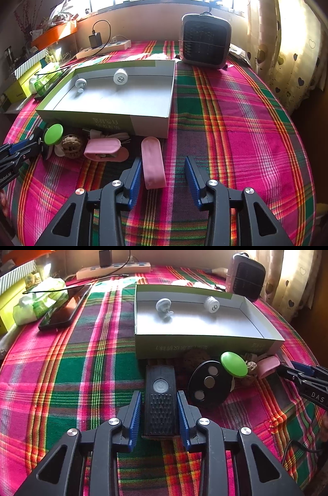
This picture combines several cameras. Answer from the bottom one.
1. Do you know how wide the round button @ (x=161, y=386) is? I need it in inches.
About 0.5 inches.
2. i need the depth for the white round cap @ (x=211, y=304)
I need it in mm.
About 224 millimeters.
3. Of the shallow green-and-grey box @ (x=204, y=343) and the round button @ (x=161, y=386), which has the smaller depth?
The round button.
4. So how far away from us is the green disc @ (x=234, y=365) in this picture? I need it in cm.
About 12.4 centimeters.
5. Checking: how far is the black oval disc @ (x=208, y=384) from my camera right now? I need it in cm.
About 11.6 centimeters.
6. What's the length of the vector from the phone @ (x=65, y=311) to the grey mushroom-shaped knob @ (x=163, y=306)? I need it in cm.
About 17.9 centimeters.
